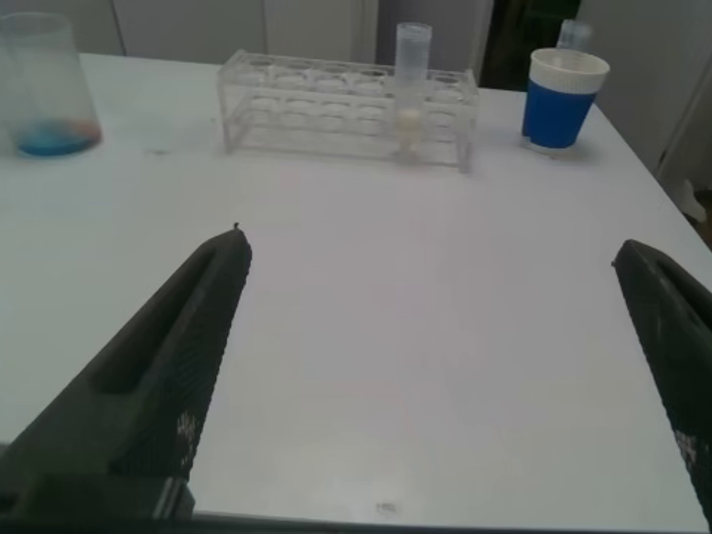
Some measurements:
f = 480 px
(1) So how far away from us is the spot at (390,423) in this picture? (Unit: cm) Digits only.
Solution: 25.5
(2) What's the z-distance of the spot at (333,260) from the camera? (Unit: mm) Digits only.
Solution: 357
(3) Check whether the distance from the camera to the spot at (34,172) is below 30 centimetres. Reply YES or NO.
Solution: NO
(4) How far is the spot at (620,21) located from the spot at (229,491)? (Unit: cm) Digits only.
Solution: 159.7
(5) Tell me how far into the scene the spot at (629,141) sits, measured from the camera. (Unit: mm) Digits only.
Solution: 1506
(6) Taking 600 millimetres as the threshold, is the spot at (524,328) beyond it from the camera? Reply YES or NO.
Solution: NO
